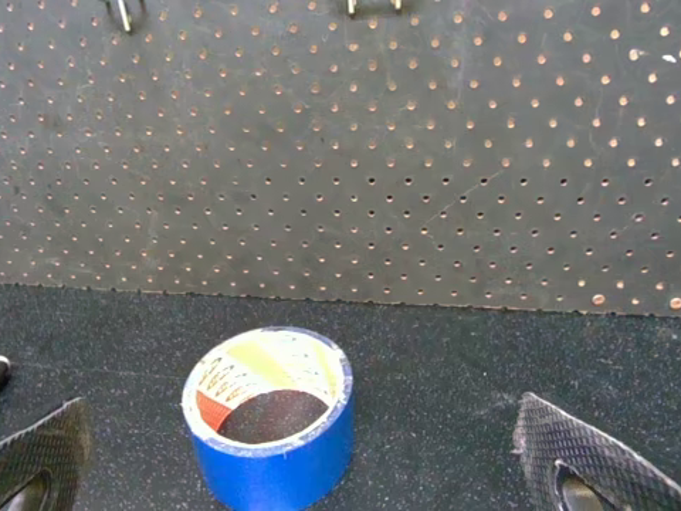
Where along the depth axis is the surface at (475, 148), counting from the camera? 0.322 m
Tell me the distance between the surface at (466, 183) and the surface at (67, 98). 0.303 m
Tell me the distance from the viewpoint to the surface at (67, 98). 0.337 m
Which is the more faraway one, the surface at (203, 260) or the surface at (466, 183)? the surface at (203, 260)
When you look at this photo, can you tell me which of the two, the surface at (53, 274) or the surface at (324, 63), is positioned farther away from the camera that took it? the surface at (53, 274)
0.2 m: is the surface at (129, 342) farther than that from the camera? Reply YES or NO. YES
